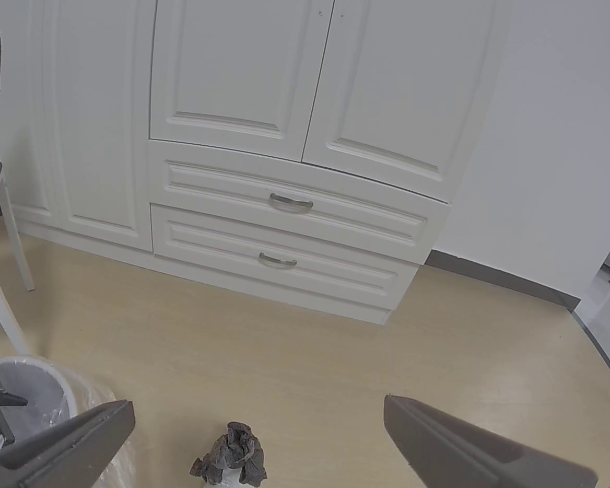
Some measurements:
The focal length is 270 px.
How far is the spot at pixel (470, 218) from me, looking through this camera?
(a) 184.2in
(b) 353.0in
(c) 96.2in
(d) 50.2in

d

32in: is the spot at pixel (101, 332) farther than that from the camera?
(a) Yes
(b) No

b

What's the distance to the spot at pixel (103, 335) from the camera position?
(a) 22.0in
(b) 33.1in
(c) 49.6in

a

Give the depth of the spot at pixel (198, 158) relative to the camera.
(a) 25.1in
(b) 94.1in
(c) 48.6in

a

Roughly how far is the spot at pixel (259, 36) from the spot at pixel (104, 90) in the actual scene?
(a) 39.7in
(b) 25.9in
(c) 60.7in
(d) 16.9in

d

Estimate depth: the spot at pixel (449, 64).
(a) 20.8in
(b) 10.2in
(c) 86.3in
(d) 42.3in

a

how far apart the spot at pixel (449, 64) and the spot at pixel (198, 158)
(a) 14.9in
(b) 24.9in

b

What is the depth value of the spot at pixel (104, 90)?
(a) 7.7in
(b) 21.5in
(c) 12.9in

b

